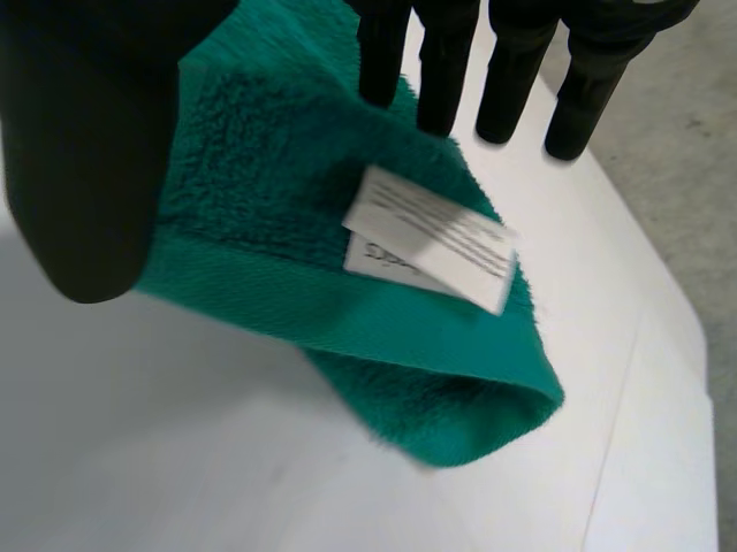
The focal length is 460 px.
Pixel (561, 64) — depth?
Options: 58 cm | 154 cm | 35 cm | 94 cm
-> 58 cm
